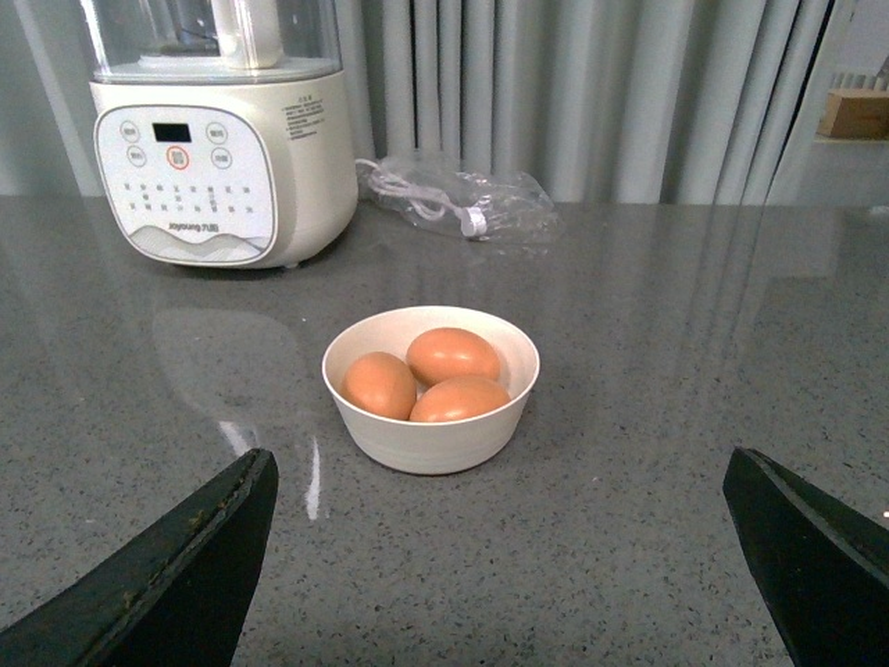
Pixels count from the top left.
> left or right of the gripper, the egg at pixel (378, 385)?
left
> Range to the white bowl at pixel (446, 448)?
272 mm
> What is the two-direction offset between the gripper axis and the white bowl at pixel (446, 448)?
left: 8 mm, down: 113 mm
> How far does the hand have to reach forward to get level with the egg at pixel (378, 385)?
168 mm
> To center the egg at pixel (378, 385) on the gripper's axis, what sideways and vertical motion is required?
left: 44 mm, down: 99 mm
